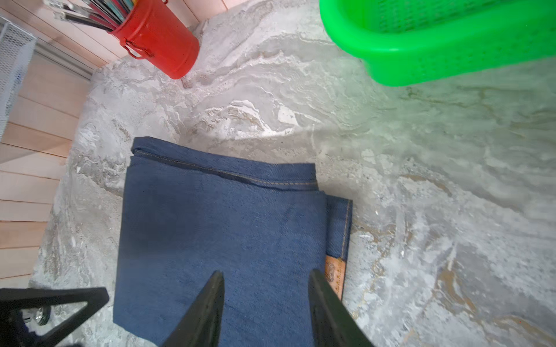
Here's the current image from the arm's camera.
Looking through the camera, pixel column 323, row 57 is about 0.25 m away.
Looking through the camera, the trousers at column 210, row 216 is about 0.23 m away.
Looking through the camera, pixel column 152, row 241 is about 0.26 m away.
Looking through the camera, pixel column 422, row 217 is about 0.17 m away.
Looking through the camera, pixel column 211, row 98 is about 0.33 m away.
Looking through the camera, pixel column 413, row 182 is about 0.18 m away.
